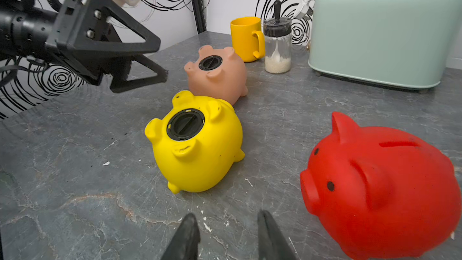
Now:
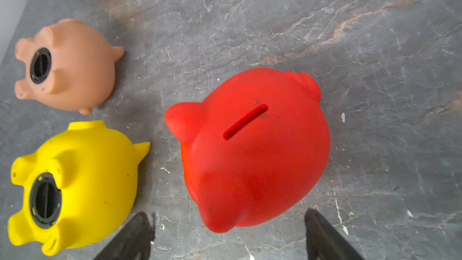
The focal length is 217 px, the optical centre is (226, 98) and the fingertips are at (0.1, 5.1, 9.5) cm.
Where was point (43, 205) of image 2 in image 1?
[179, 126]
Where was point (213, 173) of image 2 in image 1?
[363, 162]
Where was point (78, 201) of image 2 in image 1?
[211, 137]
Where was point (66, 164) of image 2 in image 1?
[220, 109]
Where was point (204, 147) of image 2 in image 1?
[356, 145]
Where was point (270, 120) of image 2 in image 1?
[421, 154]
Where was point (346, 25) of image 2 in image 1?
[460, 169]
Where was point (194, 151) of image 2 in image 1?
[344, 144]
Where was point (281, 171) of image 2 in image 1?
[417, 202]
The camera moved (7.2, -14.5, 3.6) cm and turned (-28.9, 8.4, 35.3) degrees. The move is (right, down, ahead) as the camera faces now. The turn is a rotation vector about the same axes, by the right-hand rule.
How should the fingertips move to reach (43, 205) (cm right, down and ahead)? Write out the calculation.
Match in image 1: (179, 126)
Lens distortion: small
With the camera's turn undone = (179, 126) rotated by (28.9, -8.4, -35.3) degrees = (136, 54)
Disparity in y = 54 - 205 = -151 px
Pixels from centre = 54 - 98 = -44 px
Depth = (focal length * move down - pixels from centre * move ahead) / disparity = (217 * (-14.5) - (-44) * 3.6) / (-151) = (-3146.5 - (-158.4)) / (-151) = -2988.1 / (-151) = 19.8 cm
Right of the camera ≈ -16.7 cm
Down from the camera ≈ 9.1 cm
Offset = (right, down, depth) - fingertips = (-16.7, 9.1, 19.8) - (0.1, 5.1, 9.5) = (-16.8, 4.0, 10.3) cm
Between the fingers? no
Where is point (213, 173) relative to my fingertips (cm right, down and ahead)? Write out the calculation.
Match in image 1: (363, 162)
Lens distortion: small
With the camera's turn undone = (363, 162) rotated by (28.9, -8.4, -35.3) degrees = (309, -25)
Disparity in y = -25 - 173 = -198 px
Pixels from centre = -25 - 98 = -123 px
Depth = (focal length * move down - pixels from centre * move ahead) / disparity = (217 * (-14.5) - (-123) * 3.6) / (-198) = (-3146.5 - (-442.8)) / (-198) = -2703.7 / (-198) = 13.7 cm
Right of the camera ≈ -0.8 cm
Down from the camera ≈ 4.4 cm
Offset = (right, down, depth) - fingertips = (-0.8, 4.4, 13.7) - (0.1, 5.1, 9.5) = (-0.9, -0.7, 4.2) cm
Between the fingers? no
